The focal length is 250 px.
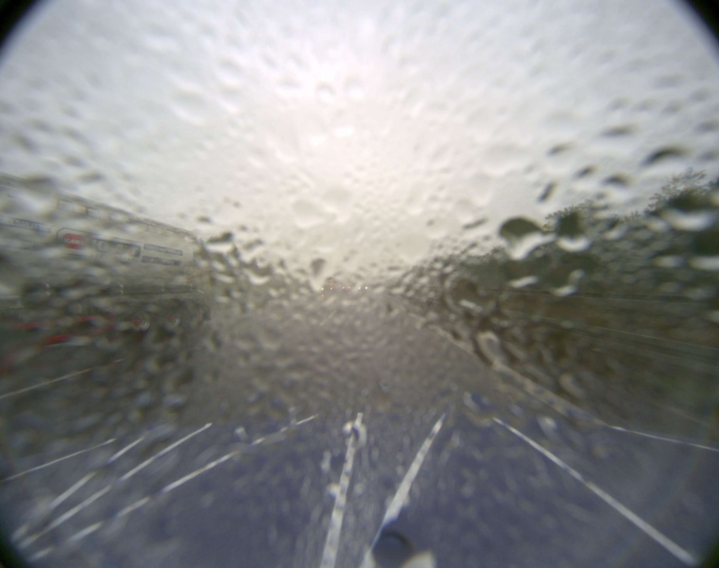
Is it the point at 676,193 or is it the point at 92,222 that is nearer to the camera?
the point at 92,222

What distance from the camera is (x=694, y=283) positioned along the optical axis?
22.1m

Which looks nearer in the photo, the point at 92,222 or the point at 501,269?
the point at 92,222

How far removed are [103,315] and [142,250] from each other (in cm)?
201

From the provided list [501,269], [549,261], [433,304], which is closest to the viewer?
[433,304]

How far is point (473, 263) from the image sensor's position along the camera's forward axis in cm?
6862

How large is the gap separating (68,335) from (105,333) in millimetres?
1125

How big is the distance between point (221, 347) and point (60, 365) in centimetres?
313

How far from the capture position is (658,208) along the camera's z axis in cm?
2598

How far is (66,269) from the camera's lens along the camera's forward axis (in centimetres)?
558

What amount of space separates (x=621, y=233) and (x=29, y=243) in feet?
148

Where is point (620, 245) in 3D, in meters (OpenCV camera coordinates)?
(29.83, -4.73, 28.97)

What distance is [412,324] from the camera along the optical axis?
384 inches

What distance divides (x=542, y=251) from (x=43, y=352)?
169 feet

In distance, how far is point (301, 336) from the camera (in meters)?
8.20

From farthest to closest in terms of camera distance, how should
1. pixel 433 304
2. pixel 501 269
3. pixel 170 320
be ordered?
pixel 501 269 > pixel 433 304 > pixel 170 320

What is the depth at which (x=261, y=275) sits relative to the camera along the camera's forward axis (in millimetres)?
52263

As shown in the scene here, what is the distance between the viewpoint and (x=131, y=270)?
23.3ft

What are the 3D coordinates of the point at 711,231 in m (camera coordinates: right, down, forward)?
(27.86, -4.39, 20.05)

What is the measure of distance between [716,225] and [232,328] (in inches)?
1396

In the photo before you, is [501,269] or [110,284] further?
[501,269]

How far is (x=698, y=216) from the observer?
69.4ft

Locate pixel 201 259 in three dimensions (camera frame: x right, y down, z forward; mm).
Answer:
(-6570, -1136, 10414)
